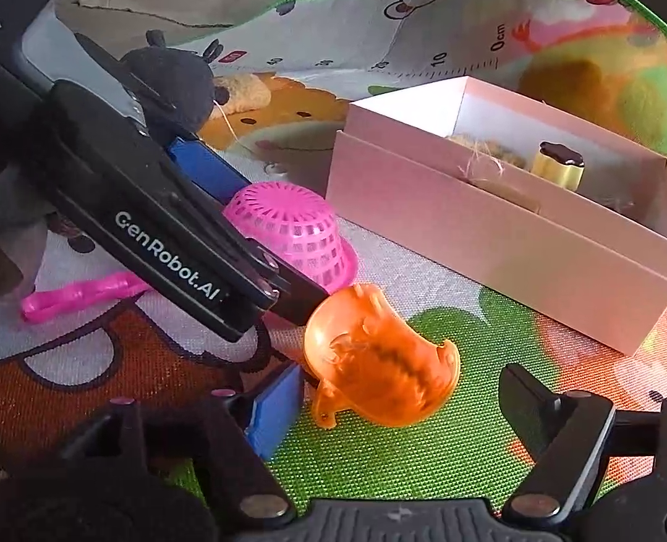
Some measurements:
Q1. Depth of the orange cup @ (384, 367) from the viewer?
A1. 134 mm

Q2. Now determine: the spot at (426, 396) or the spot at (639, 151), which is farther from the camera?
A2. the spot at (639, 151)

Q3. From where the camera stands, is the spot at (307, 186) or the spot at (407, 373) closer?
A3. the spot at (407, 373)

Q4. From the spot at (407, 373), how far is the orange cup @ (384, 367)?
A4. 7 mm

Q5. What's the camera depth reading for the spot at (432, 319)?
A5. 213 mm

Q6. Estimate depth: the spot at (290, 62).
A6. 740 mm

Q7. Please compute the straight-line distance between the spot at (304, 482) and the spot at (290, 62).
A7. 741 mm

